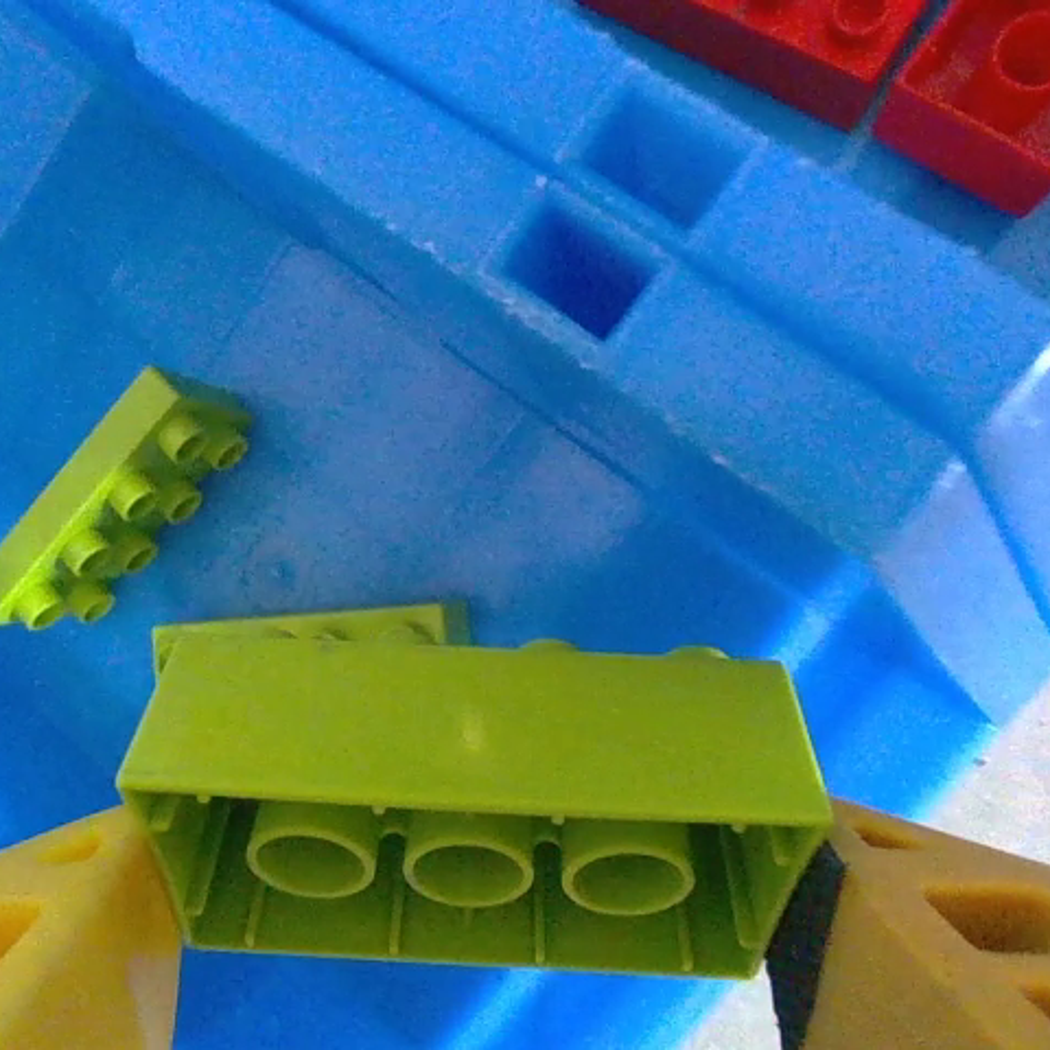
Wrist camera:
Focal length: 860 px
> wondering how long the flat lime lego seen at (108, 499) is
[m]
0.064 metres
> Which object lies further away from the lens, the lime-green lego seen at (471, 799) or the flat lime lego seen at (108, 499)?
The flat lime lego
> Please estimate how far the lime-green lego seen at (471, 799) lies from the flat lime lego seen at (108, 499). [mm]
126 millimetres
